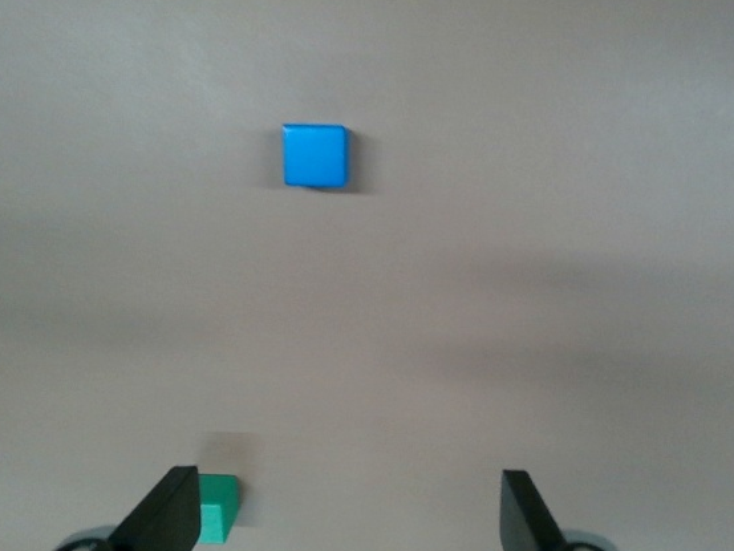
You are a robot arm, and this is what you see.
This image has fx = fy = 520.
Q1. From this photo, how wide is the bright blue matte cube seen at (313, 148)? Tell me briefly.
A1. Maybe 0.052 metres.

